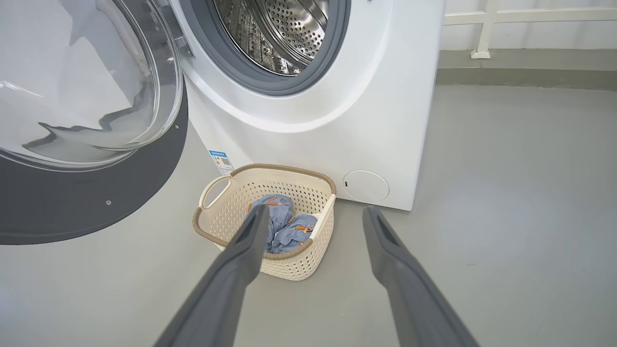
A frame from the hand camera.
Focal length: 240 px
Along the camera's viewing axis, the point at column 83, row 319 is 512mm out.
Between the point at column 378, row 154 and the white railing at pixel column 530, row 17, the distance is 879mm.
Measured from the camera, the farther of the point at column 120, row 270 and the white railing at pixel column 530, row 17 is the white railing at pixel column 530, row 17.
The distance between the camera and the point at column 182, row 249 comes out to 610mm.
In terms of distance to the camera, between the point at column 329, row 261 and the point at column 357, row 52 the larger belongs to the point at column 329, row 261.
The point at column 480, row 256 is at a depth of 451mm.
